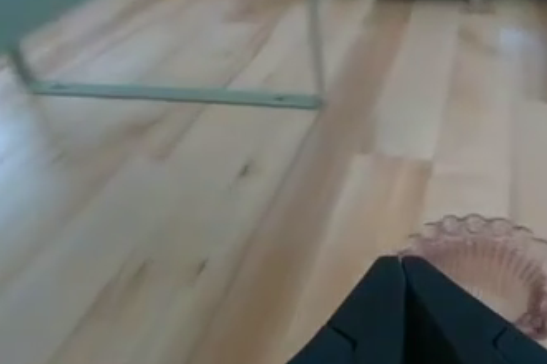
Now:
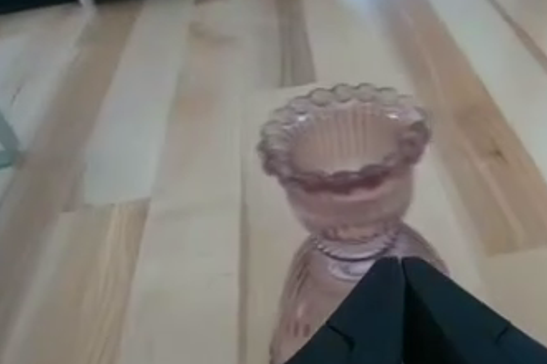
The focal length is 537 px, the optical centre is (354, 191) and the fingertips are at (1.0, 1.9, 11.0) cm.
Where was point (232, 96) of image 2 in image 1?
[500, 98]
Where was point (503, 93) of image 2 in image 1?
out of view
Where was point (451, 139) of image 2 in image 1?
out of view
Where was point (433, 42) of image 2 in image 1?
out of view
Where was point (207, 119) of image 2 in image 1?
[478, 112]
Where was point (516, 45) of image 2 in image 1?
out of view
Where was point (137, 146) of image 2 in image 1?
[419, 118]
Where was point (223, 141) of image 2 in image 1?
[493, 132]
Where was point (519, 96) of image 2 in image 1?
out of view
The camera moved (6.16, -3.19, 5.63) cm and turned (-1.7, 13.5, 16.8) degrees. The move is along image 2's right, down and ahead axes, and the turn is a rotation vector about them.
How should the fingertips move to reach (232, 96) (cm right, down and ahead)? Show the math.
Same point in image 1: (500, 98)
Lens distortion: small
Corrected for the turn = (500, 98) rotated by (1.7, -13.5, -16.8) degrees = (338, 65)
Shift in x = 338 − 232 = 106 px
Pixels from centre = 338 − 354 = -16 px
Depth = (focal length × move right − pixels from centre × move ahead) / shift = (537 × 6.16 − (-16) × 5.63) / 106 = (3307.92 − (-90.08)) / 106 = 3398 / 106 = 32.1 cm
Right of the camera = (x − centre x) × depth / focal length = (232 − 354) × 32.1 / 537 = -7.3 cm
Down from the camera = (y − centre y) × depth / focal length = (96 − 191) × 32.1 / 537 = -5.7 cm
From the fingertips = (right, down, depth) − fingertips = (-7.3, -5.7, 32.1) − (1.0, 1.9, 11.0) = (-8.3, -7.6, 21.1) cm
If I closed now, would that point be between the fingertips? no
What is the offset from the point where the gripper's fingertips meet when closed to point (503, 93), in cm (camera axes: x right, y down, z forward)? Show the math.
Same point in image 1: out of view, so can't triangulate
Depth by eye ≈ 28.8 cm
Right of the camera = (x − centre x) × depth / focal length = (503 − 354) × 28.8 / 537 = 8.0 cm
Down from the camera = (y − centre y) × depth / focal length = (93 − 191) × 28.8 / 537 = -5.3 cm
From the fingertips = (right, down, depth) − fingertips = (8.0, -5.3, 28.8) − (1.0, 1.9, 11.0) = (7.0, -7.2, 17.8) cm
If I closed now, would that point be between the fingertips? no
